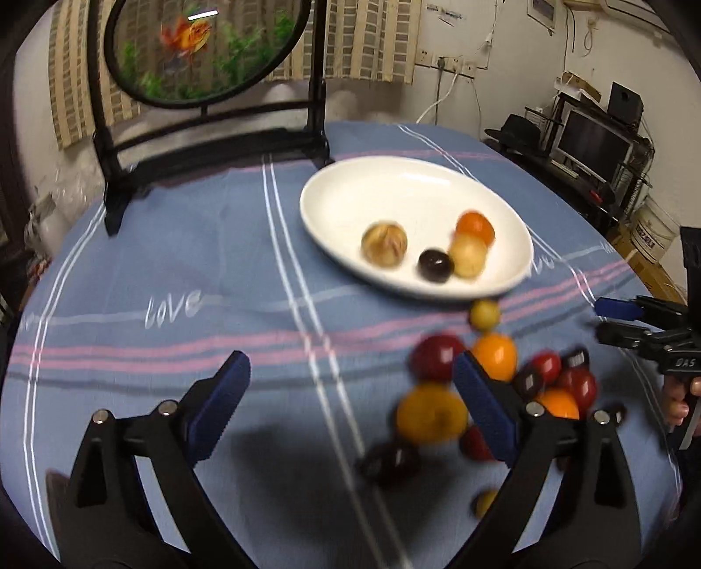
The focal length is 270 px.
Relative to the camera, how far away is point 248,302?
0.204 m

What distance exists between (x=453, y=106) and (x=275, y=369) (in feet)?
4.307

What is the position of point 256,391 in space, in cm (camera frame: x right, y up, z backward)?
(-6.1, -7.3, -15.6)

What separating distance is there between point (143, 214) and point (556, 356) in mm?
493

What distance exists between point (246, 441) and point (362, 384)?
8.4 centimetres

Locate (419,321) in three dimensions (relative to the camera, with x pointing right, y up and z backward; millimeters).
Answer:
(54, -35, -204)

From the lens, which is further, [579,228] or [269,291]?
[579,228]

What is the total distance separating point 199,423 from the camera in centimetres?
6.5

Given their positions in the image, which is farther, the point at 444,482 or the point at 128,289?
the point at 128,289

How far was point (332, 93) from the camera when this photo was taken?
2.848ft

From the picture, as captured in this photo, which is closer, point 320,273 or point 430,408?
point 430,408

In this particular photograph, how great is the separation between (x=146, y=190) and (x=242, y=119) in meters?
0.682

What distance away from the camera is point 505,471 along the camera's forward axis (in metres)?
0.121

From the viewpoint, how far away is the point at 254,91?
0.767 m

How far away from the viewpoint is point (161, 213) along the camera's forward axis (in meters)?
0.287

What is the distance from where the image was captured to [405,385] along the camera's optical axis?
0.169 metres

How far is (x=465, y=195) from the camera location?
1.086ft
